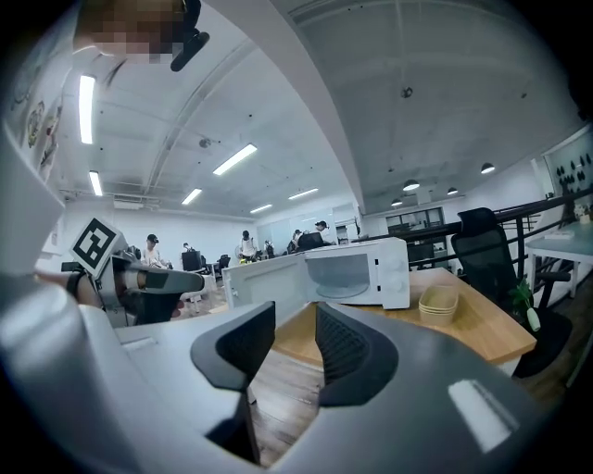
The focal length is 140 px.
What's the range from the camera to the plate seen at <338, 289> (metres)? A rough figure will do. approximately 0.6 m
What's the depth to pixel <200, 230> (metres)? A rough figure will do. approximately 4.8 m
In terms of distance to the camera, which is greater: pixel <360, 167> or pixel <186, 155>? pixel <360, 167>
